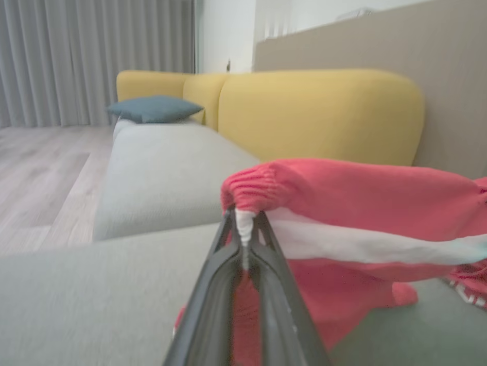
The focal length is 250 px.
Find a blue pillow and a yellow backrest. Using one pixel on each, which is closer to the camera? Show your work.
Blue pillow: pixel (157, 109), depth ≈ 157.3 cm
Yellow backrest: pixel (331, 114), depth ≈ 67.9 cm
Comparison: 67.9 < 157.3
Answer: yellow backrest
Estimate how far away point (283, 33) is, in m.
1.744
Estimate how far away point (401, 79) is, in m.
0.675
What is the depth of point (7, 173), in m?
1.573
